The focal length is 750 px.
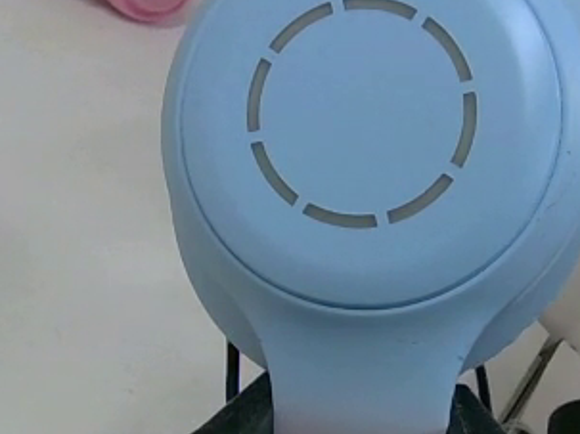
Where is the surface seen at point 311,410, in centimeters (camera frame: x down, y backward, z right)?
(3.0, -11.7, 0.3)

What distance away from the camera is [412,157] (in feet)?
0.354

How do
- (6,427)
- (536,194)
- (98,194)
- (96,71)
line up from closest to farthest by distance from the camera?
(536,194), (6,427), (98,194), (96,71)

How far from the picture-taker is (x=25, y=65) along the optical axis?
2.261 ft

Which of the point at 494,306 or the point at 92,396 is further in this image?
the point at 92,396

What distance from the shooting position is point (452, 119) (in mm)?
107

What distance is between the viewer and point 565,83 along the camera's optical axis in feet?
0.349

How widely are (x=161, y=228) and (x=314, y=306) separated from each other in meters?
0.543

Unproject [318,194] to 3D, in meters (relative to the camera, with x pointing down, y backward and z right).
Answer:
(-0.003, -0.111, 0.004)

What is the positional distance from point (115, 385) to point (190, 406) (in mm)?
54

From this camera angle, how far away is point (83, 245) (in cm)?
58.9

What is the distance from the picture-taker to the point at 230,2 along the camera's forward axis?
0.381ft

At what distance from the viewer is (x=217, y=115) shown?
11.6cm

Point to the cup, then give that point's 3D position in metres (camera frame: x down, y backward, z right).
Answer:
(391, 109), at (-0.015, -0.109, 0.015)

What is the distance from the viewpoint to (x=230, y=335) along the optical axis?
129 mm

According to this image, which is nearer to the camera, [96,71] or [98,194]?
[98,194]

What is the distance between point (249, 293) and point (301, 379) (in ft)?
0.052

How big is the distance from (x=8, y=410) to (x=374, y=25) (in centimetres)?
43.1
